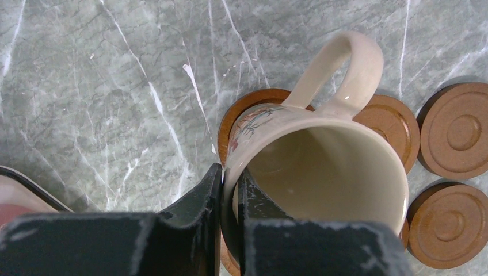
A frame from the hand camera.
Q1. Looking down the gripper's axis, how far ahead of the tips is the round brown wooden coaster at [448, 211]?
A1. Approx. 4.0 cm.

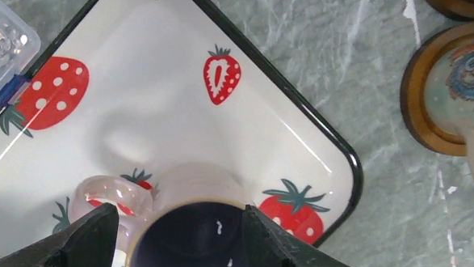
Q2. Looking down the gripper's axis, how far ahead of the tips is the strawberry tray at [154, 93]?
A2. Approx. 14.2 cm.

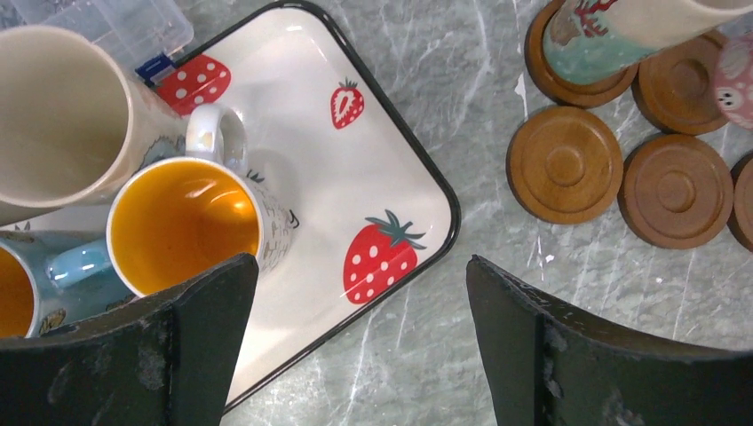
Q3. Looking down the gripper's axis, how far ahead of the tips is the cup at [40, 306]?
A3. Approx. 1.3 cm.

